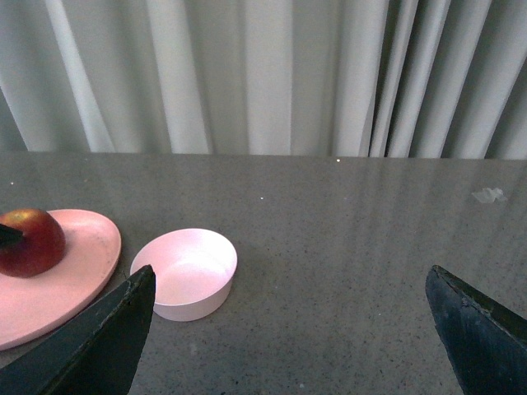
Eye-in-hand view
Could you tell me how far to the left or right the plate at (37, 304) is from the fingers in metres? Answer in JSON. Use signs: + is right. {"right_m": -0.274}
Could you tell me how far to the left or right the apple at (31, 234) is from the fingers in metres? Answer in JSON. Positive means right. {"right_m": -0.294}
Could you tell me how far to the left or right the bowl at (193, 261) is from the fingers in metres? Answer in JSON. Positive means right. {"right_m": -0.104}
Along the approach vector, what's the offset from the TCP to the bowl at (193, 261) in metres? Answer in JSON. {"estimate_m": 0.264}
How far should I advance the hand so its fingertips are level with the apple at (31, 234) in metres? Answer in JSON. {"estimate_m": 0.248}
Distance the end effector must still advance to draw level with the plate at (37, 304) in metres? Answer in JSON. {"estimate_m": 0.193}
